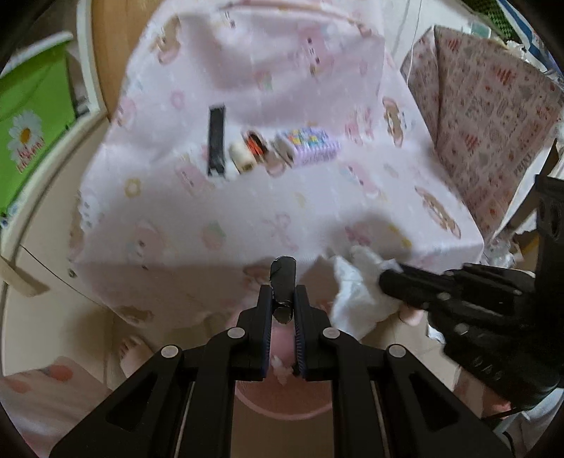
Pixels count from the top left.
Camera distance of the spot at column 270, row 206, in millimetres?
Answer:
219 millimetres
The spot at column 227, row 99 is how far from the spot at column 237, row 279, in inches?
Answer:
8.8 inches
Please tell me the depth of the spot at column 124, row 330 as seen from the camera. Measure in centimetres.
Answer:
46.0 centimetres
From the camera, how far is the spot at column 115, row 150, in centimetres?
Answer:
20.9 centimetres
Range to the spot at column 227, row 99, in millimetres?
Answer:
238 millimetres
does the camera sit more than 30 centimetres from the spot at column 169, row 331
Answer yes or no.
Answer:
yes
